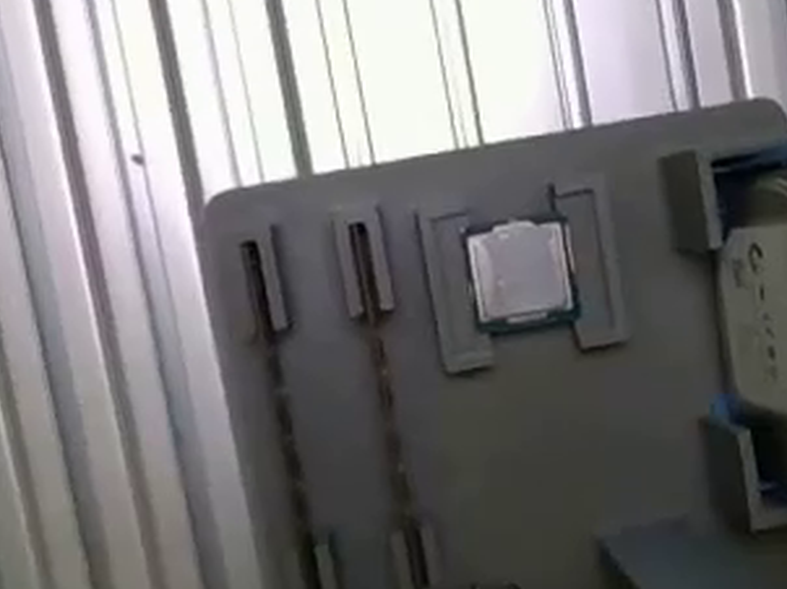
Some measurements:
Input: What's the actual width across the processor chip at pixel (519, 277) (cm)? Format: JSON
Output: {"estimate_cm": 3.3}
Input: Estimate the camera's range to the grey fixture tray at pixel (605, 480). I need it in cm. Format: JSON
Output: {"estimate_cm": 36.6}
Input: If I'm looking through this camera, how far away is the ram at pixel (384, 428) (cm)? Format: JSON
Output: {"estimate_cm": 36.1}
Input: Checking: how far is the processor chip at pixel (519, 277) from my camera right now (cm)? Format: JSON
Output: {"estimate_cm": 34.9}
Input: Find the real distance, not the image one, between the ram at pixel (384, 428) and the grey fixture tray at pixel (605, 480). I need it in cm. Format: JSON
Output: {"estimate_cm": 8.1}
